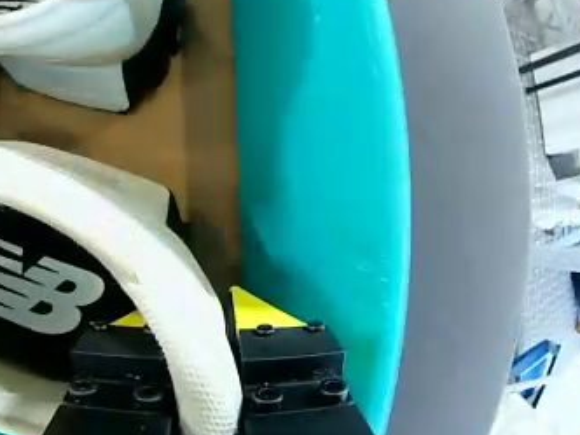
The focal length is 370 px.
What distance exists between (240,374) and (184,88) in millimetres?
168

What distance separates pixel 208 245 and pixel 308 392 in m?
0.141

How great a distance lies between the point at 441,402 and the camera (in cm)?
30.7

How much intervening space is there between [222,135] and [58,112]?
97mm

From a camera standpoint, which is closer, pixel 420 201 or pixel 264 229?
pixel 264 229

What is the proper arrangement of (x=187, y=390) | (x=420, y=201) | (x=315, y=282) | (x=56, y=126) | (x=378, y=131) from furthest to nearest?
(x=420, y=201), (x=56, y=126), (x=315, y=282), (x=378, y=131), (x=187, y=390)

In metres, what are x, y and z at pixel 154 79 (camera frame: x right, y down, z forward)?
(-0.072, -0.074, 0.179)

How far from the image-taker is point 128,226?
72 mm

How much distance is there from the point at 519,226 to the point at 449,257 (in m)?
0.116

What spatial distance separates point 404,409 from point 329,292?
242 mm

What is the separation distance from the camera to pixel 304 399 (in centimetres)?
7.8

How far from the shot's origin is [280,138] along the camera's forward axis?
152 mm

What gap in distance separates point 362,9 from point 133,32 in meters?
0.091

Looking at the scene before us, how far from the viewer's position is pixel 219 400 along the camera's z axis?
0.237 ft

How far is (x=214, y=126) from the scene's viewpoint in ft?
0.671

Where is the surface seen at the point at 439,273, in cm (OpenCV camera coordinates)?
(12.4, 4.9, 28.4)

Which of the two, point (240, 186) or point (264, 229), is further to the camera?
point (240, 186)

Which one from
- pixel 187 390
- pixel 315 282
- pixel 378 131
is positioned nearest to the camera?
pixel 187 390

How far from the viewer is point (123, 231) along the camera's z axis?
0.233 feet

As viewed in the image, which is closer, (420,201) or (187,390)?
(187,390)

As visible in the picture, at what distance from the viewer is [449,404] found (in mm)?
313

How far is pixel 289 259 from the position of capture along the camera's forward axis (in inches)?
5.99

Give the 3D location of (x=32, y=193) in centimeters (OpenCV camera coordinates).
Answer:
(-5.3, -0.3, 6.3)
